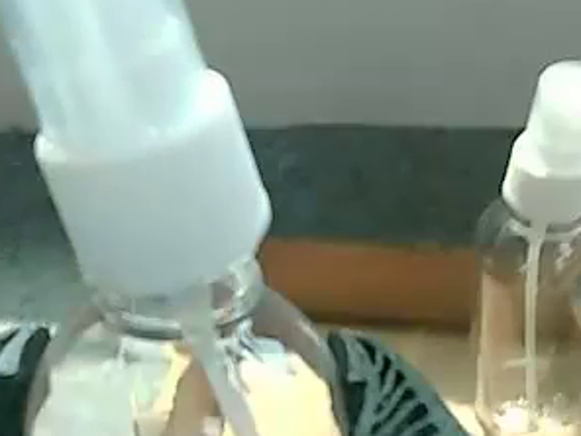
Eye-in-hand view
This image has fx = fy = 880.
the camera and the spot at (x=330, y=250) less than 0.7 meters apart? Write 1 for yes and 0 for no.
1
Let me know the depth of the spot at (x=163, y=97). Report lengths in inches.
3.5 inches
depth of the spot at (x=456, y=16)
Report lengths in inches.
16.1 inches
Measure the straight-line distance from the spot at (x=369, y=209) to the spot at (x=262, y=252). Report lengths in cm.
8.3 centimeters
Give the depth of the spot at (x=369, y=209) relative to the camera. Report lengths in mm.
410 millimeters
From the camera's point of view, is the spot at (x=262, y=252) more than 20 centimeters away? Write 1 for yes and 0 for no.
1
